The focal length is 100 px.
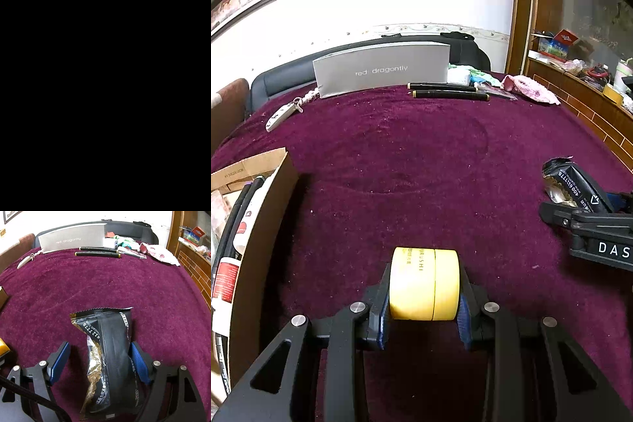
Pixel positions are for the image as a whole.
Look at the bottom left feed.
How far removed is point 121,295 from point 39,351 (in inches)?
6.22

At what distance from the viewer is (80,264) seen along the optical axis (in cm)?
23.6

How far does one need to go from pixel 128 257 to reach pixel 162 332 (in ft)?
0.806

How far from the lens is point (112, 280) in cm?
19.4

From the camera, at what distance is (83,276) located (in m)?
0.202

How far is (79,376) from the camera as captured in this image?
0.097m

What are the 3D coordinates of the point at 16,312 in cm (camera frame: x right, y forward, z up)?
(-18.3, 14.5, 0.9)

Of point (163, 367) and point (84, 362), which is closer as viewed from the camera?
point (163, 367)

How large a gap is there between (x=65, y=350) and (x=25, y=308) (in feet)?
0.456

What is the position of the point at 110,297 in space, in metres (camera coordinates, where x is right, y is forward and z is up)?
(0.008, 0.167, 0.033)

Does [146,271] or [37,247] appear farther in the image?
[37,247]

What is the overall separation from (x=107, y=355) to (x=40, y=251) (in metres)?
0.510

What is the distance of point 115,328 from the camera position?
10.1 centimetres

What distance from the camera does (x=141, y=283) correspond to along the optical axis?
0.631 feet

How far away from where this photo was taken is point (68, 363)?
105 mm

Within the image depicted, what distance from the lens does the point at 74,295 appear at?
0.167 meters

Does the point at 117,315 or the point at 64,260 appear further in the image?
the point at 64,260

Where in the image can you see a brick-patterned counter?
(210,287)

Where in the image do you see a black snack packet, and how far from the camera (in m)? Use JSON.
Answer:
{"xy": [109, 354], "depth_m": 0.086}
